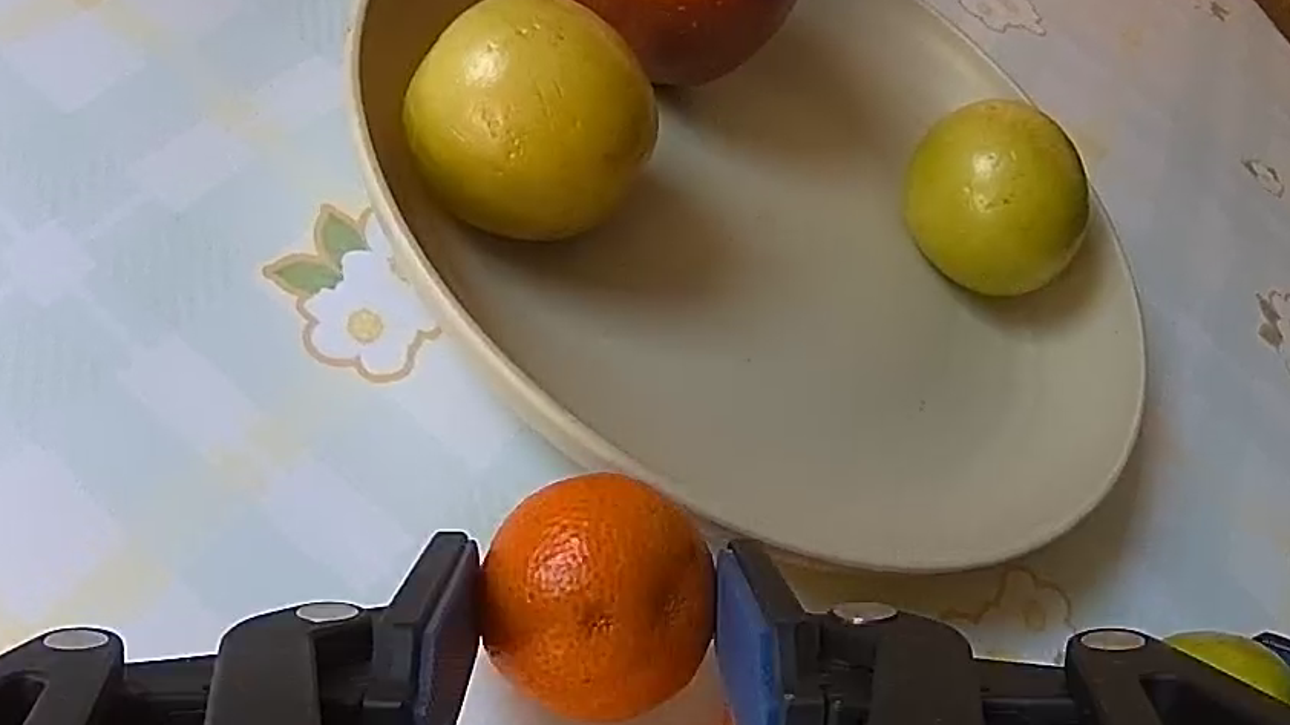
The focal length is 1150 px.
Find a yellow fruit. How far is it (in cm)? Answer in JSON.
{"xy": [532, 108], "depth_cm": 20.0}
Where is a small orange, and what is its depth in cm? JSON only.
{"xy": [599, 578], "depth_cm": 14.2}
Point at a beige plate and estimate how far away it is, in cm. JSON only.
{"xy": [753, 342], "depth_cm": 23.7}
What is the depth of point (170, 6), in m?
0.238
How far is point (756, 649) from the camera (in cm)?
11.7
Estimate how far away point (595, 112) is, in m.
0.203
